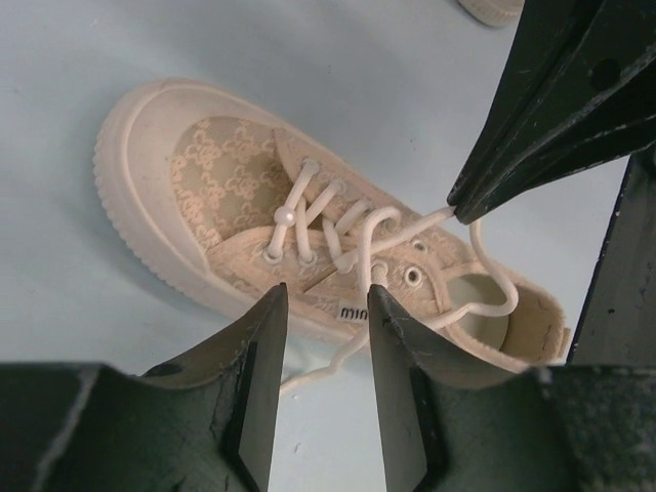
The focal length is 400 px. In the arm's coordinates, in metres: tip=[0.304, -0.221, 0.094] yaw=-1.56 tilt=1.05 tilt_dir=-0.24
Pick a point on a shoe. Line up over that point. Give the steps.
Shoe: at (233, 205)
Spot straight below the gripper: (297, 296)
Error right in the picture ≈ -0.028 m
Error up in the picture ≈ 0.042 m
Picture right, in the arm's axes = (cos(yaw), sin(yaw)) = (cos(-1.56), sin(-1.56)) = (0.011, -1.000)
Picture up, in the arm's axes = (-sin(yaw), cos(yaw)) = (1.000, 0.011)
Move = error right × picture right + error up × picture up = -0.028 × (0.011, -1.000) + 0.042 × (1.000, 0.011) = (0.042, 0.028) m
Target = tip + move = (0.304, -0.221) + (0.042, 0.028) = (0.346, -0.193) m
Length of the move = √(0.042² + 0.028²) = 0.050 m
Lined up before the move (within 0.02 m)? 0.050 ≥ 0.02, so no
